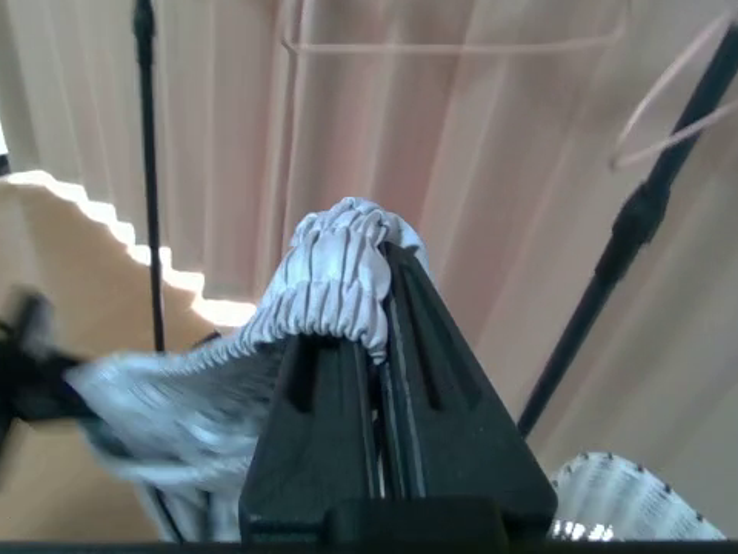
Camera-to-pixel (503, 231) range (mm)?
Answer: 872
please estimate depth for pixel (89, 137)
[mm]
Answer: 1155
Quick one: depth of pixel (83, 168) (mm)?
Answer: 1236
